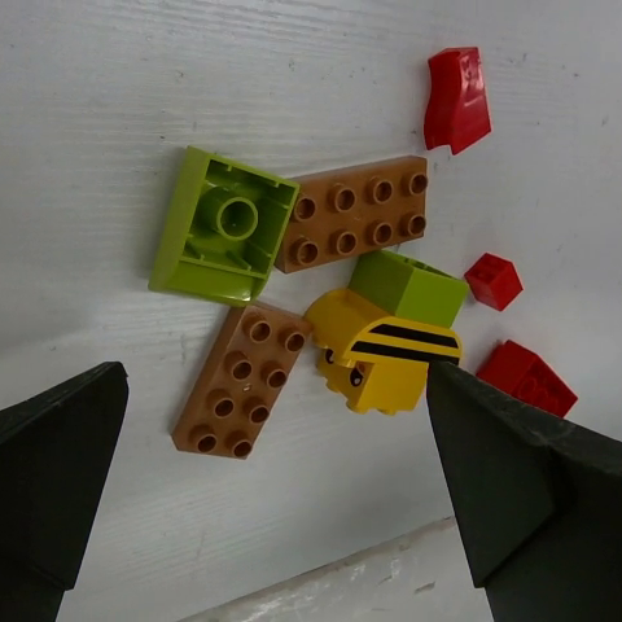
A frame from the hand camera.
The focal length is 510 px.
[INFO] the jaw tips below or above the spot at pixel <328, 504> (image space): above
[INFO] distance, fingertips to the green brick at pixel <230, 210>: 5.1 centimetres
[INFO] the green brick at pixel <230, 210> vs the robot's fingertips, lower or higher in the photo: higher
